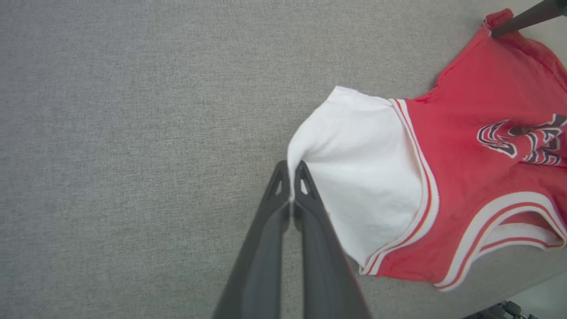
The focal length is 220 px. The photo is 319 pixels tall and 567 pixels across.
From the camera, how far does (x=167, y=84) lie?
17.7 cm

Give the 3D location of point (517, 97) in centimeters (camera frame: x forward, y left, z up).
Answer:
(23.6, -27.2, 6.4)

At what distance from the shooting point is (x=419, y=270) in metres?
0.171

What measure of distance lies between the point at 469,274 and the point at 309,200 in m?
0.212

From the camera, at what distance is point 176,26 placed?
7.65 inches

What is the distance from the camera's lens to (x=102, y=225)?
0.144 meters

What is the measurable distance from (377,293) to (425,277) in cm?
4.4

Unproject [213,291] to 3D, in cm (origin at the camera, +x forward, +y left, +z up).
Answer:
(14.8, 4.8, -9.7)

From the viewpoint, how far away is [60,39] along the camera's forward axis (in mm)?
177

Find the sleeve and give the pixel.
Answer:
(354, 186)

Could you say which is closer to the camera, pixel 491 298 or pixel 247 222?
pixel 247 222

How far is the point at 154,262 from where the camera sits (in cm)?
14.5

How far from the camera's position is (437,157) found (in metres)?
0.184

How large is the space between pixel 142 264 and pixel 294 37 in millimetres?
229

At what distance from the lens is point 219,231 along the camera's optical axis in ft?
0.513

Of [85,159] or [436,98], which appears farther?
[436,98]

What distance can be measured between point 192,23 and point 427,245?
0.284 m

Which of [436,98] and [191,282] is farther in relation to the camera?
[436,98]
